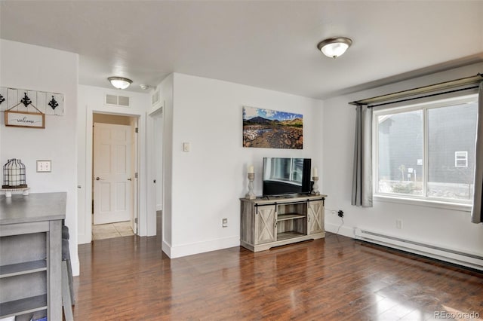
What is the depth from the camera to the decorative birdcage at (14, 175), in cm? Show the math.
Edges: (14, 158), (14, 188)
Actual span across the view ~ 29.4 cm
Span in pixels = 188 - 158 = 30 px
Focal length ~ 270 px
Depth = focal length * actual span / span in pixels = 270 * 29.4 / 30 = 264.6 cm
